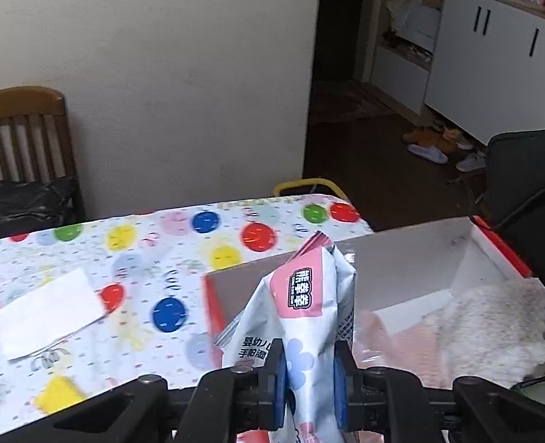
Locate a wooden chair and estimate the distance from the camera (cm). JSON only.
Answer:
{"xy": [6, 151], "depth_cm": 102.4}

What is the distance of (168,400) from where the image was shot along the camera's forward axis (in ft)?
0.304

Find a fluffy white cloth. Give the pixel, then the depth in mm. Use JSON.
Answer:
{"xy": [503, 324], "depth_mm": 332}

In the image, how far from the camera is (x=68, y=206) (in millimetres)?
1029

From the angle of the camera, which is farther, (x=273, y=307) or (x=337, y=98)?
(x=337, y=98)

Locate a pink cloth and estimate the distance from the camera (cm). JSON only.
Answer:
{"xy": [397, 341], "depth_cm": 30.1}

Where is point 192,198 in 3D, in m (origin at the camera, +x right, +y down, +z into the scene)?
(-0.268, -0.078, 1.387)

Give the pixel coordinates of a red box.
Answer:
(526, 263)

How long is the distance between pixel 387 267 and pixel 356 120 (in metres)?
2.388

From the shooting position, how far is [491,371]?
293mm

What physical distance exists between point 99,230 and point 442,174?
2.020m

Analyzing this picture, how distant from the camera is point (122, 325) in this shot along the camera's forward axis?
1.342 feet

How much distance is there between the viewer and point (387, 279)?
40.7 centimetres

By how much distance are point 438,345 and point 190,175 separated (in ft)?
3.639

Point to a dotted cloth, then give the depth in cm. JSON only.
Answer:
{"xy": [180, 268], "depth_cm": 47.7}

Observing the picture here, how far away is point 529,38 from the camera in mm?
1610

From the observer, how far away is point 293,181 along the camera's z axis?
4.789ft

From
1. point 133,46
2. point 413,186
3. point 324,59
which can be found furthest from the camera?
point 324,59

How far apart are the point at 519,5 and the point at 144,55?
1.802 metres

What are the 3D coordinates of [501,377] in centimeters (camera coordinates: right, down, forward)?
(18.5, 12.6, 28.7)

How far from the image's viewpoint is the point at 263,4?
3.533ft

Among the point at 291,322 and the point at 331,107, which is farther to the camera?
the point at 331,107

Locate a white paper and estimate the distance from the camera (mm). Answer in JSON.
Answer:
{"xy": [46, 313], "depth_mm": 410}
